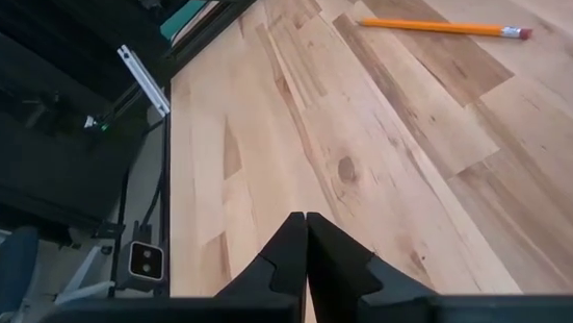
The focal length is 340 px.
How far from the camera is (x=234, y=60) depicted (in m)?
0.568

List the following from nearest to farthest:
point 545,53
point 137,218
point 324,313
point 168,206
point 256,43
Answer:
point 324,313 → point 545,53 → point 168,206 → point 256,43 → point 137,218

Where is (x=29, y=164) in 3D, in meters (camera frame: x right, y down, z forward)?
(-1.676, 0.017, 2.138)

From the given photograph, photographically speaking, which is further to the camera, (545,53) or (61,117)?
(61,117)

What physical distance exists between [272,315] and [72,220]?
278.7cm

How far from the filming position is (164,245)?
0.422m

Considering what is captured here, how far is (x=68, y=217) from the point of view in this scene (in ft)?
7.582

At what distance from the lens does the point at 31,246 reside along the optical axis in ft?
5.907

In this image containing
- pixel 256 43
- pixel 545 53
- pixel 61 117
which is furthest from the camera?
pixel 61 117

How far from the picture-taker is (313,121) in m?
0.380

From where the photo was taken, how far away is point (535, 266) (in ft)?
0.671

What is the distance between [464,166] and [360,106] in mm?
123

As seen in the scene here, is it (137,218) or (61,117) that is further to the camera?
(137,218)

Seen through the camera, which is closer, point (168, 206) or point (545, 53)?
point (545, 53)

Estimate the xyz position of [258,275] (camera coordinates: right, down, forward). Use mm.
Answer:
(-5, 22, 65)

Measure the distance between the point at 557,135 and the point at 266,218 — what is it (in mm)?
248

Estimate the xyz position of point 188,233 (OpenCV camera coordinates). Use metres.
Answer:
(-0.122, 0.091, 0.418)

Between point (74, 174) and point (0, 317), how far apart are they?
101.3 centimetres

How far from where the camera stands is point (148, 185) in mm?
2439

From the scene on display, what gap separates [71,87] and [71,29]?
435mm

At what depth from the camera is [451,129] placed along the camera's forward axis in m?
0.277

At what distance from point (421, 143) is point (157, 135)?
273.4 cm

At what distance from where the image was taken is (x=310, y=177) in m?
0.343
